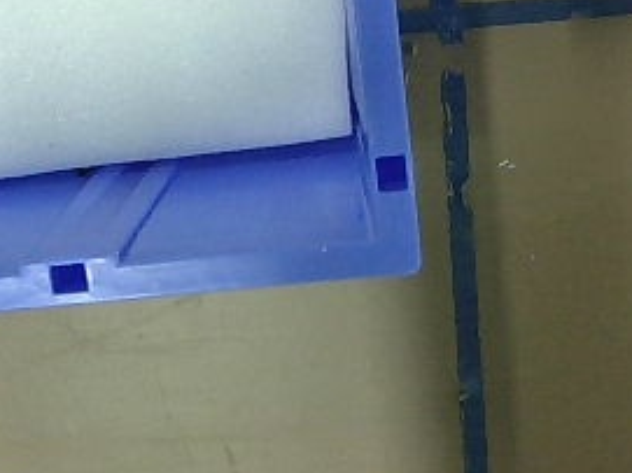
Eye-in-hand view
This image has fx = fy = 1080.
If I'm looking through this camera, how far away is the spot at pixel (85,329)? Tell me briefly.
I'd estimate 46 cm.
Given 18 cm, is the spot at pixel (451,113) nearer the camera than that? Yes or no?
no
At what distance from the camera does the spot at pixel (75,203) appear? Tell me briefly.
Roughly 37 cm.
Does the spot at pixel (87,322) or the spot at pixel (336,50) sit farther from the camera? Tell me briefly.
The spot at pixel (87,322) is more distant.
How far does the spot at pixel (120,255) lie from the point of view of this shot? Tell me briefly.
Somewhere near 31 cm.
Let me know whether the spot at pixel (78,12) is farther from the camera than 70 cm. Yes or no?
no
